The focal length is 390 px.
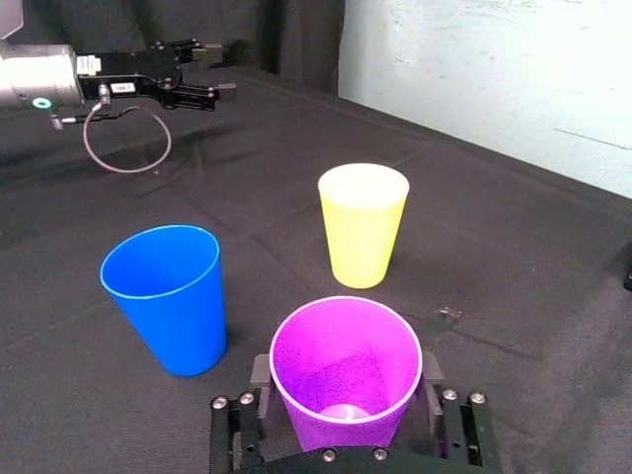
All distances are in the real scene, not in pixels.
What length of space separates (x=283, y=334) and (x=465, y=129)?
767 millimetres

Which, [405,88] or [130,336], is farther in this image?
[405,88]

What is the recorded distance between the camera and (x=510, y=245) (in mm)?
347

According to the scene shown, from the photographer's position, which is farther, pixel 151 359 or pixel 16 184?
pixel 16 184

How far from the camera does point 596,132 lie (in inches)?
24.57

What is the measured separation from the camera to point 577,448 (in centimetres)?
20.8

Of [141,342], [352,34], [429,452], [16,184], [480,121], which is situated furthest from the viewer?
[352,34]

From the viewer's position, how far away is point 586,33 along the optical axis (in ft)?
1.919

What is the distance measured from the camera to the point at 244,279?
0.321 meters

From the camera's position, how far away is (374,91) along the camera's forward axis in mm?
980

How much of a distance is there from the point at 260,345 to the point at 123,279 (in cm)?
9.8

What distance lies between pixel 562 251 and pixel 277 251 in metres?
0.250

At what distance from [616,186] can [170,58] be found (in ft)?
2.261

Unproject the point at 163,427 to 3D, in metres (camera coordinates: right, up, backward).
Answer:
(-0.090, -0.106, -0.223)

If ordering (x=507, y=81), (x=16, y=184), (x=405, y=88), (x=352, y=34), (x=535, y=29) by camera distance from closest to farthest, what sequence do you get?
(x=16, y=184) < (x=535, y=29) < (x=507, y=81) < (x=405, y=88) < (x=352, y=34)

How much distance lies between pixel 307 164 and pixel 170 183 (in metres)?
0.165

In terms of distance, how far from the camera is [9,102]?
0.356 metres

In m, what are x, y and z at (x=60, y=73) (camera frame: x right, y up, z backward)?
(-0.240, 0.158, -0.357)

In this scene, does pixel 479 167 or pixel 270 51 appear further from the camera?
pixel 270 51

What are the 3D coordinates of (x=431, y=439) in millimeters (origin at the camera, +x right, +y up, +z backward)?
(61, -109, -213)

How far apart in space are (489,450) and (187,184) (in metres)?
0.407

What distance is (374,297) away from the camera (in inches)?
11.82

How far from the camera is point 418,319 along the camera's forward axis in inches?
11.10
